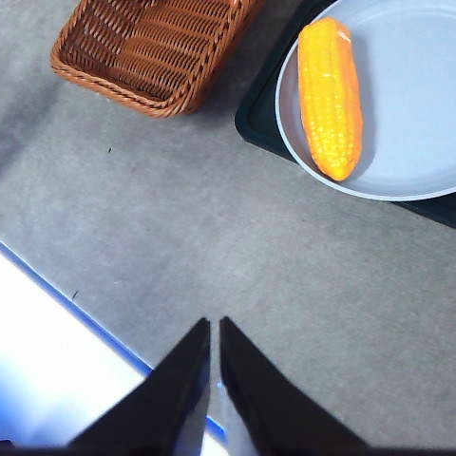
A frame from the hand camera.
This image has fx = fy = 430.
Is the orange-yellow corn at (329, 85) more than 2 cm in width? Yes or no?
Yes

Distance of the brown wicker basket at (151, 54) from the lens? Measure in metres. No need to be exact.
0.46

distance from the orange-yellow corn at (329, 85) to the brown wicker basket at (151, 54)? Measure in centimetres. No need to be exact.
22

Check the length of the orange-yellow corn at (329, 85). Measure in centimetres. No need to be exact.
13

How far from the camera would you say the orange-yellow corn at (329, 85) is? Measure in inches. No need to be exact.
13

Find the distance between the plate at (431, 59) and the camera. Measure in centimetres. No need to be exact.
35

